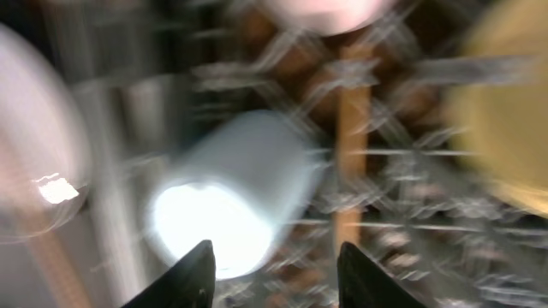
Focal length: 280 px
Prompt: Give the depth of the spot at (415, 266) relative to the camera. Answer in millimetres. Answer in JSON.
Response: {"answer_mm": 207}

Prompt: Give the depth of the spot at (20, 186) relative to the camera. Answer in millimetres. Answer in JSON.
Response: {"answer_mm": 261}

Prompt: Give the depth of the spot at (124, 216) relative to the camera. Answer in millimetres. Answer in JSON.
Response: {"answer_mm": 130}

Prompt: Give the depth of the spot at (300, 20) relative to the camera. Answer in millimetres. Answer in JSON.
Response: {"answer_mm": 163}

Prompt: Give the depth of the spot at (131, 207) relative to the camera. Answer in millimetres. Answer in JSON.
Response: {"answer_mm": 130}

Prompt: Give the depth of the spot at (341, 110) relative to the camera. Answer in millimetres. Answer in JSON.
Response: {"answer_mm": 184}

